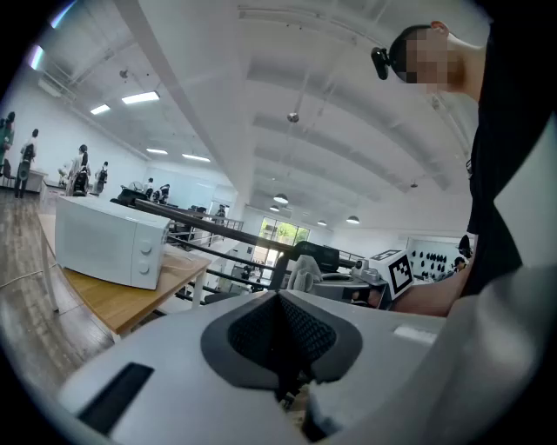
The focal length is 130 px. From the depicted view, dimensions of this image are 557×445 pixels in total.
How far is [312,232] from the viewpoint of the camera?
6.436m

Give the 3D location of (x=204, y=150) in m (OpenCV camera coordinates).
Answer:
(-2.913, -2.879, 4.385)

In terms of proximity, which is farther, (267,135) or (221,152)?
(267,135)

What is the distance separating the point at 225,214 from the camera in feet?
17.592

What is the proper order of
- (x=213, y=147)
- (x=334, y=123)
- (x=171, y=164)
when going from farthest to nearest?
(x=171, y=164) → (x=334, y=123) → (x=213, y=147)

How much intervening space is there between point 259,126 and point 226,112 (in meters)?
1.611

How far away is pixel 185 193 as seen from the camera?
492.8 centimetres

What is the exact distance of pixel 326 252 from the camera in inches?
39.43

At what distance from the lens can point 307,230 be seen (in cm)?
649.9

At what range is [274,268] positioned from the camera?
109.0 cm

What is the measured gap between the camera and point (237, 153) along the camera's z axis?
10.211 ft

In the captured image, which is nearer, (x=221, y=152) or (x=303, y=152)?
(x=221, y=152)

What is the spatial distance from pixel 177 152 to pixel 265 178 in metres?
4.238

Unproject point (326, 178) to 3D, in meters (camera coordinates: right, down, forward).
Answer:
(1.799, -1.676, 4.562)

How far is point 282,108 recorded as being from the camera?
7.919 feet

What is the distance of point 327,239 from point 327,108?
559.4cm

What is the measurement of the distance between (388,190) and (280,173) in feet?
13.749
